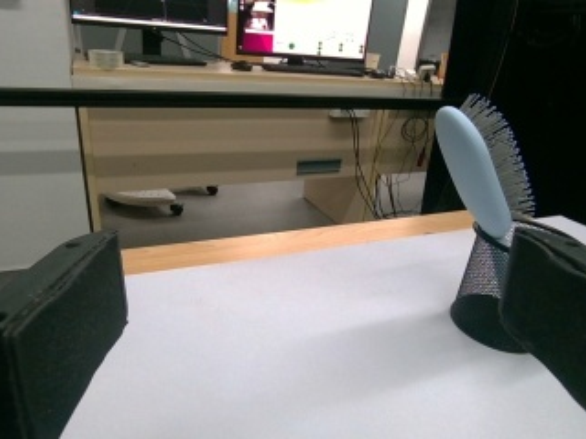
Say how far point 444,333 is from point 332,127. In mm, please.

Straight line: 1338 mm.

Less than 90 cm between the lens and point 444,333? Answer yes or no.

Yes.

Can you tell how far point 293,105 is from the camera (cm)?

Approximately 117.0 cm.

